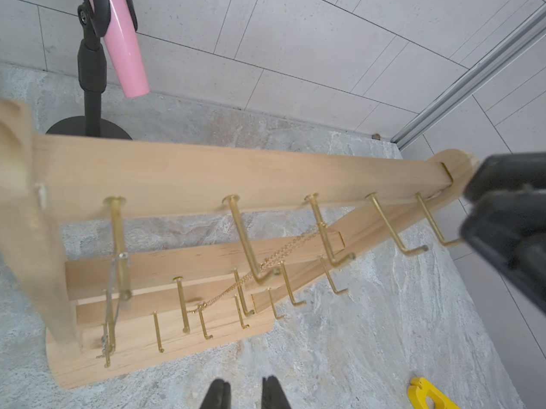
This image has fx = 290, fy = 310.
- What's the depth to the surface at 306,309? (in millimeters) Digits only.
= 407
- Find the real distance, not the image one, between the surface at 358,35 and the surface at 529,389. (in millimeters) Digits only.
= 672
- Work out which of the surface at 9,251 and the surface at 346,168 is closer to the camera.
= surface at 9,251
- Hey, which is nearer the camera, the surface at 30,204 or the surface at 358,35?
= surface at 30,204
- How much distance separates the camera from the surface at 529,389? (in millimeters) Digits only.
= 559
- Range to the surface at 448,291? (in millimeters) Digits only.
= 593
- how far away is the surface at 448,291 from the surface at 9,251
(in millimeters) Digits only.
= 681
